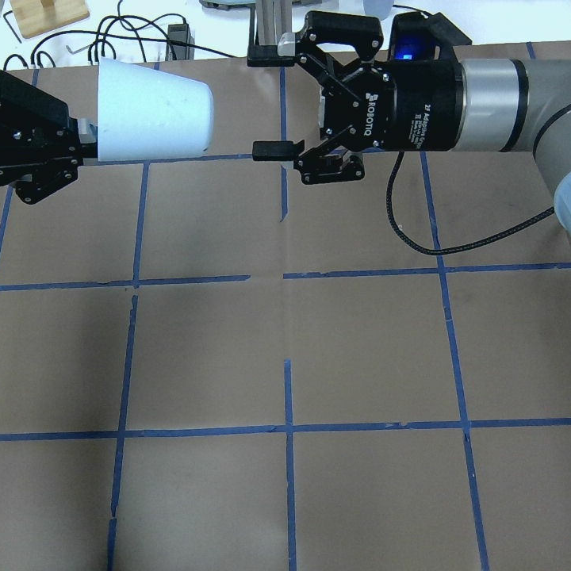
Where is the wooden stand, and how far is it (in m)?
(32, 17), 1.260 m
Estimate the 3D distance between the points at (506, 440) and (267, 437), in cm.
32.9
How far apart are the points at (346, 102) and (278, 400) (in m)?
0.475
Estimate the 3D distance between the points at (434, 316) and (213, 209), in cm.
40.1
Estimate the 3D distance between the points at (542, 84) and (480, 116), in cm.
5.2
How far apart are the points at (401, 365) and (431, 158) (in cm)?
37.6
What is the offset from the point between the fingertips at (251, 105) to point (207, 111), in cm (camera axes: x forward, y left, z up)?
-5.4, 3.1, -2.2
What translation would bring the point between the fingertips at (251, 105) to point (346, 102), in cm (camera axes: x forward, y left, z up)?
-2.7, -7.9, -0.6
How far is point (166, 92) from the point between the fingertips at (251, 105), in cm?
8.8
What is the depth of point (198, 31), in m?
1.225
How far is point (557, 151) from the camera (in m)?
0.407
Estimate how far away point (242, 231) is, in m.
0.922
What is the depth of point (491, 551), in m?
0.712
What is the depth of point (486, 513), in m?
0.727
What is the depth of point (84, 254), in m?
0.922
